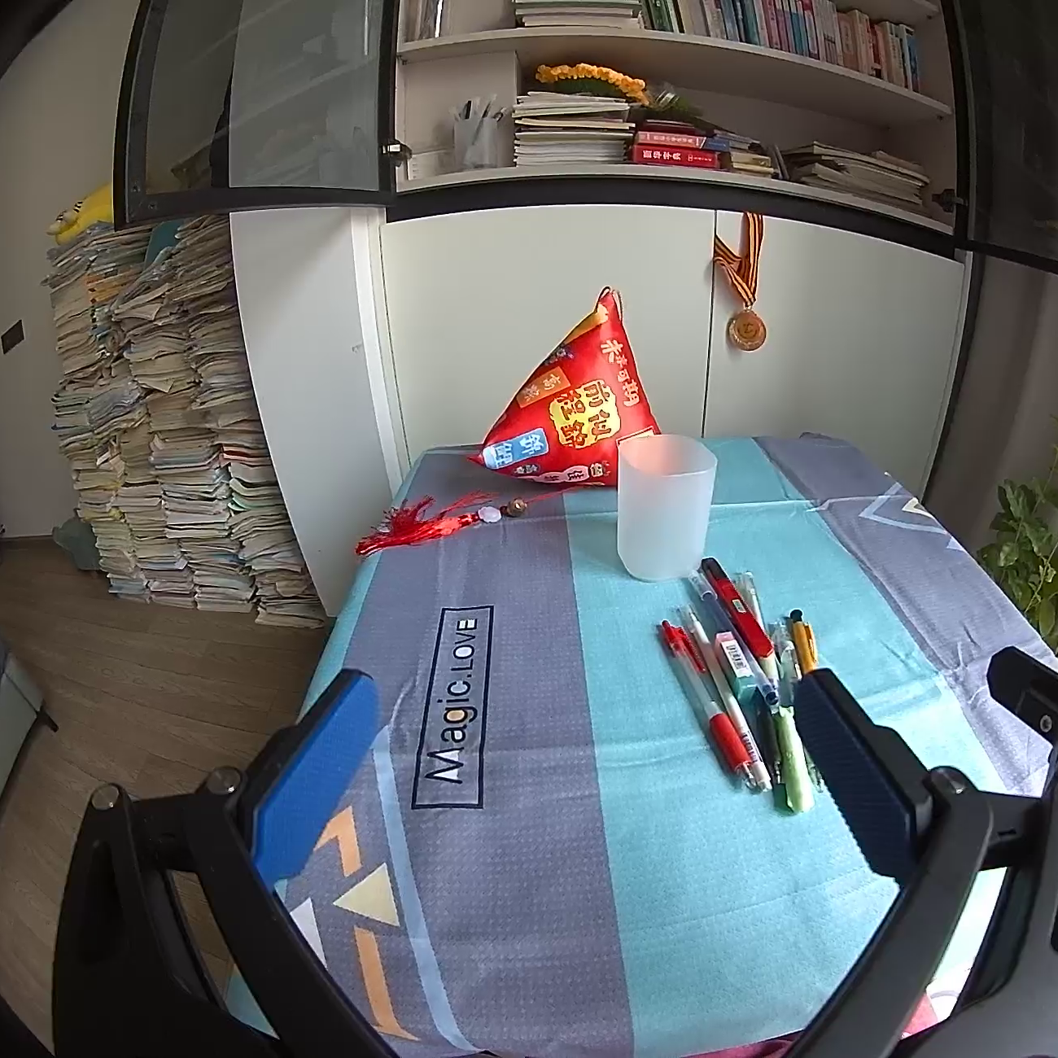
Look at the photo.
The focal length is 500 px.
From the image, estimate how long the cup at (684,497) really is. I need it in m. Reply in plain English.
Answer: It's 0.114 m long.
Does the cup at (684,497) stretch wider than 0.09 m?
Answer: No
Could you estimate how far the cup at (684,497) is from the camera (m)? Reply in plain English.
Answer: 0.345 m, roughly.
